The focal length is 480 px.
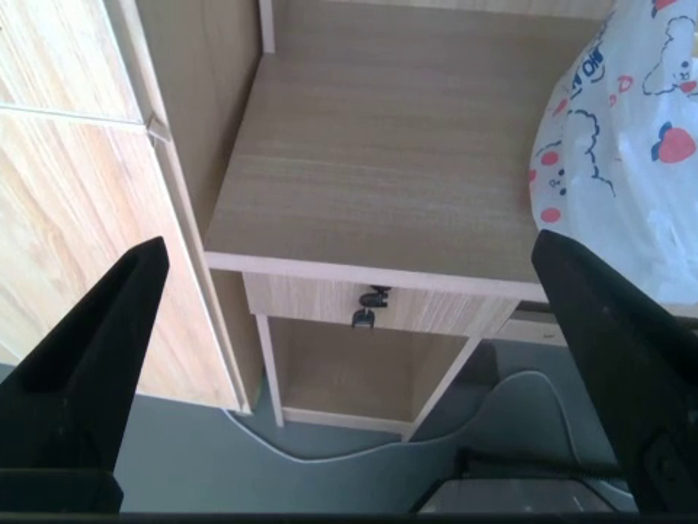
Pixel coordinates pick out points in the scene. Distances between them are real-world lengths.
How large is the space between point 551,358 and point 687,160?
924 millimetres

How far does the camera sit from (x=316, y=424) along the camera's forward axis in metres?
1.075

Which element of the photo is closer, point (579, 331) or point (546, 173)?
point (579, 331)

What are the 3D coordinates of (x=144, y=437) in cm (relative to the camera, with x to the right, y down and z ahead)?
(-45.2, 39.0, 102.7)

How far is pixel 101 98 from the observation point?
1.198 ft

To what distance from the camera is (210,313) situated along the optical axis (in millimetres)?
645

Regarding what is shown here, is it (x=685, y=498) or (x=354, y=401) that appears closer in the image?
(x=685, y=498)

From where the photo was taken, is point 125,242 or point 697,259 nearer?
point 697,259

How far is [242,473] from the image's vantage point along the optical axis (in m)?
1.002

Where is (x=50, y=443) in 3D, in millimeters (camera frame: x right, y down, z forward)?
(-48, 29, 73)

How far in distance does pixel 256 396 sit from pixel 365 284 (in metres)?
0.660

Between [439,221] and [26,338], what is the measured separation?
767 mm

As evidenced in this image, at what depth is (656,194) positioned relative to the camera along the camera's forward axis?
398 mm

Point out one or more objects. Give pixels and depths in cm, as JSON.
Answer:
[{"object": "drawer lock", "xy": [370, 303], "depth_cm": 49.7}, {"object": "bag", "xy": [631, 160], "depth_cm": 40.6}]

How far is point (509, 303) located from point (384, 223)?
0.525 feet

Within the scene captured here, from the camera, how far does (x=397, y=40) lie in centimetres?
68.5

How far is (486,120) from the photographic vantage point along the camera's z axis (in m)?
0.598

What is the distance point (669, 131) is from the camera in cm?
38.8
